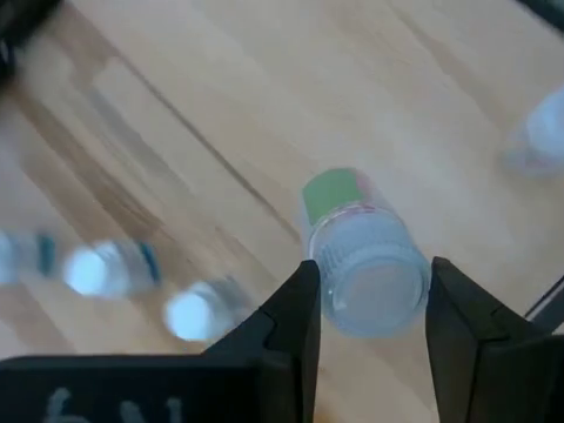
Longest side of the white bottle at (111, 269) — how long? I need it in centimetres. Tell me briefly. 8.6 cm.
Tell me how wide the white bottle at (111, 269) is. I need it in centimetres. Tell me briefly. 5.2 cm or so.
